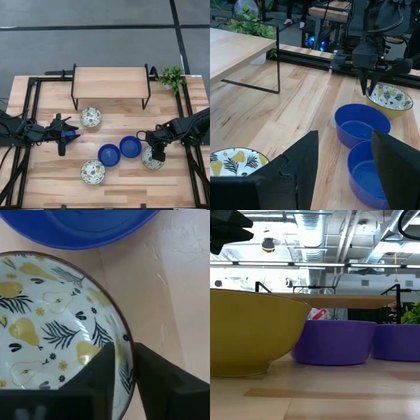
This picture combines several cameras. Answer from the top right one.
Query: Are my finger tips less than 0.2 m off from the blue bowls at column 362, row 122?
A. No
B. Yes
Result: A
